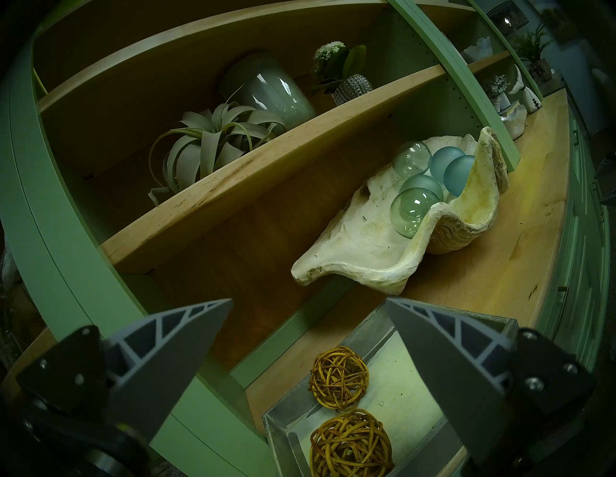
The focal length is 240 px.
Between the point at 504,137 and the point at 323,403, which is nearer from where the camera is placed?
the point at 323,403

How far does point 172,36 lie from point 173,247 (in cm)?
35.4

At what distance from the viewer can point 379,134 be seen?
77.0cm

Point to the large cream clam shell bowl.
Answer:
(360, 246)

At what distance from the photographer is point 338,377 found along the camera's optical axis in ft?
0.92

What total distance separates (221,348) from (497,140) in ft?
2.89

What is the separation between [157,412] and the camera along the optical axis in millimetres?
61

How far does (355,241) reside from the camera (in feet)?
1.69

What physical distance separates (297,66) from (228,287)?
0.63 m

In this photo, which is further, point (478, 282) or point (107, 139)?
point (107, 139)

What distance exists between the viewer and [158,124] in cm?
47.1

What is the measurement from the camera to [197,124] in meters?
0.37

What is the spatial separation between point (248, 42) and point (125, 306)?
510 mm

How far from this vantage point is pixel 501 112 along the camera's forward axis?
33.13 inches

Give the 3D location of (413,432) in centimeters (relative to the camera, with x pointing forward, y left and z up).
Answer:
(20.6, -11.1, -20.1)

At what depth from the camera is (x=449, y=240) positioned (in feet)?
1.17

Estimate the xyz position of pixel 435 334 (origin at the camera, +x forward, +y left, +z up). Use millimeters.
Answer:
(74, -43, -32)

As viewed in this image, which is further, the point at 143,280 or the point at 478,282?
the point at 143,280
